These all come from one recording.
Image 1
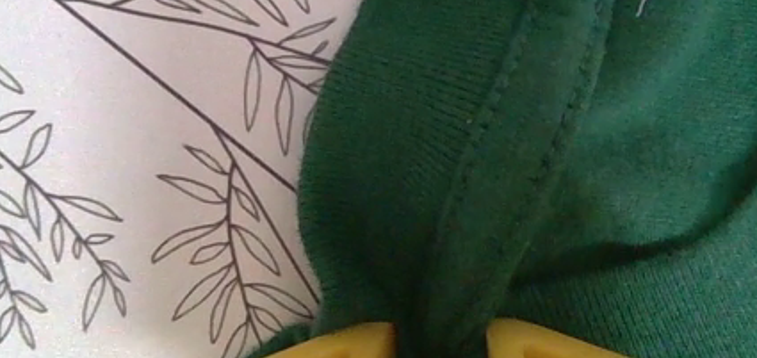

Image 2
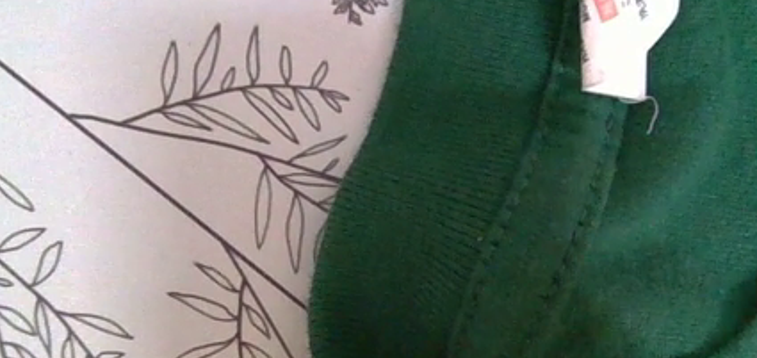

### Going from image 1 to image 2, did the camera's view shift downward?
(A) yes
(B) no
(B)

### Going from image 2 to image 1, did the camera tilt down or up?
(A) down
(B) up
(A)

